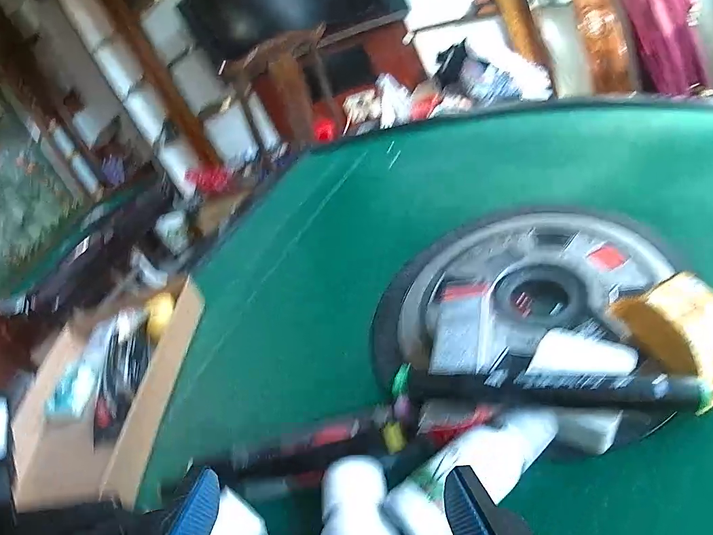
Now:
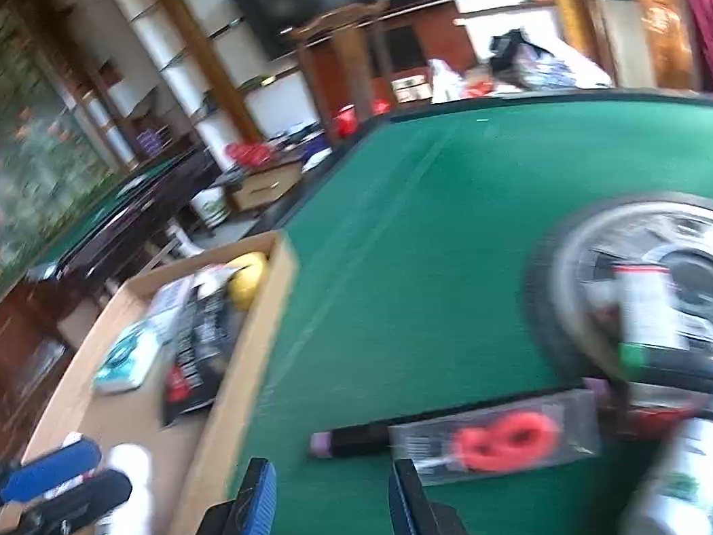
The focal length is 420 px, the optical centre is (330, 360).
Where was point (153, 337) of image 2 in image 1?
[89, 373]
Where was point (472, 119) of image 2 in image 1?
[382, 147]
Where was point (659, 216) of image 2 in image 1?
[524, 232]
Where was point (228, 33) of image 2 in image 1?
[185, 60]
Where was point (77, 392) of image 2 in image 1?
[33, 422]
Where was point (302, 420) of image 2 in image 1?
[188, 446]
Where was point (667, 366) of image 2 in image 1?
[441, 389]
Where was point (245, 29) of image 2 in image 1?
[201, 55]
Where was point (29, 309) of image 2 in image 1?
[2, 340]
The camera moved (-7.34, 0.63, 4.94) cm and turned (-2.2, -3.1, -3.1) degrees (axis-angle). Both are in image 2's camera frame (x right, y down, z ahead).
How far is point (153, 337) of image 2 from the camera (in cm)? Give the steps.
Same point in image 1: (89, 373)
Lens distortion: too large to triangulate
Estimated depth ≈ 34.9 cm
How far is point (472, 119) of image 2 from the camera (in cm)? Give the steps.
Same point in image 1: (382, 147)
Lens distortion: too large to triangulate
Estimated depth ≈ 49.3 cm
